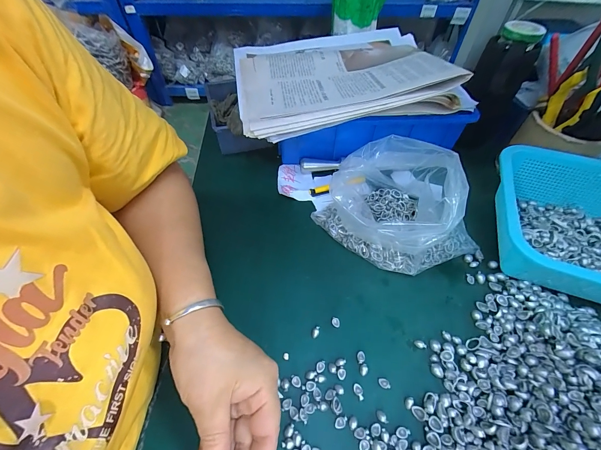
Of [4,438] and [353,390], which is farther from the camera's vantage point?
[353,390]

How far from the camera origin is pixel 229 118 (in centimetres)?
41.6

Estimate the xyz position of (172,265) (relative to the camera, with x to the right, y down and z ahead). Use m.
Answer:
(-0.107, 0.034, 0.232)

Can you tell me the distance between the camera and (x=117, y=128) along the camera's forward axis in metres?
0.200

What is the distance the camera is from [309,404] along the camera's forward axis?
24.4 centimetres

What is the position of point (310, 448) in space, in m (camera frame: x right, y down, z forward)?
(0.008, 0.182, 0.226)

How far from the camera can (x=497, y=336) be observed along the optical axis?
28.0cm

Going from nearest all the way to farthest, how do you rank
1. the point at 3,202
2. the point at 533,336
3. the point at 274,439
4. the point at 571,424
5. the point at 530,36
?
the point at 3,202, the point at 274,439, the point at 571,424, the point at 533,336, the point at 530,36

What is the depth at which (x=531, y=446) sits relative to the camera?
223 mm

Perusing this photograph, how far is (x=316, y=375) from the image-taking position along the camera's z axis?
25.8 cm

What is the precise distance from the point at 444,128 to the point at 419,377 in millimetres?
315

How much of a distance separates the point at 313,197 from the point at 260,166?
0.111 metres

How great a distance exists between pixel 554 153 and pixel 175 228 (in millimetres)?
454

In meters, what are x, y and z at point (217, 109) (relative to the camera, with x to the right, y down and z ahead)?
(-0.131, -0.184, 0.441)

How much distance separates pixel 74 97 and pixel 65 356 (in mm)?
150

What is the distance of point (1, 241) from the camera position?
0.411ft

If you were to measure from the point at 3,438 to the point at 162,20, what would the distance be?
2.530m

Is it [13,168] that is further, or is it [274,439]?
[274,439]

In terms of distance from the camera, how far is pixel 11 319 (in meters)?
0.135

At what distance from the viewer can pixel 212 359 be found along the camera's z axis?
7.64 inches

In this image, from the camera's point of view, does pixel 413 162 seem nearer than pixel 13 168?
No

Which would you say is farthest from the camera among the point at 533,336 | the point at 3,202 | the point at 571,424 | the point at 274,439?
the point at 533,336

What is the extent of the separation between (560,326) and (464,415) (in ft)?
0.430
